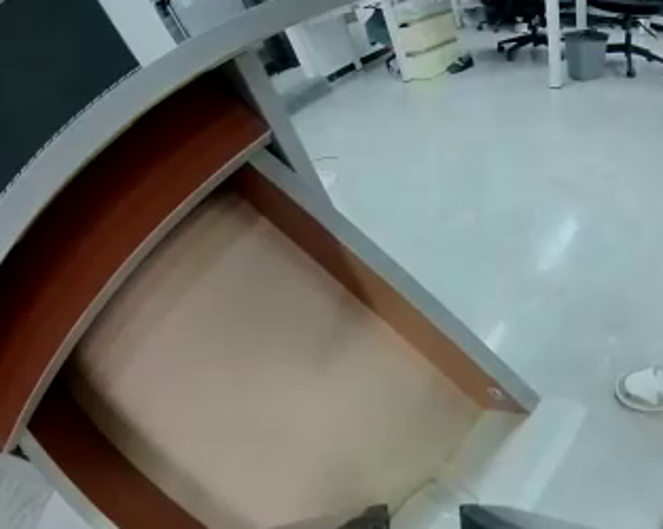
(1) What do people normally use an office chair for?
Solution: It is used for sitting on while working at a desk.
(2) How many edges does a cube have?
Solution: 12 edges
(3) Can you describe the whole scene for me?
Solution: An open, empty drawer with reddish-brown sides and a beige bottom fills much of the view. Around it is a shiny, pale floor, with office chairs, a grey bin and other furniture in the background. A white shoe or slipper is visible at the right edge.
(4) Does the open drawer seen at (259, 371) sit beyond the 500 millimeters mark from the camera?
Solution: no
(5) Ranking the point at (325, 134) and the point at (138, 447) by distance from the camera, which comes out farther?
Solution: the point at (325, 134)
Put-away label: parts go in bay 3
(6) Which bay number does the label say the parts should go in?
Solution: Bay 3
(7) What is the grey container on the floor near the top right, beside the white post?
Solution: A trash bin
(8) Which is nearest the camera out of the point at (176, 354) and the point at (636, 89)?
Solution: the point at (176, 354)
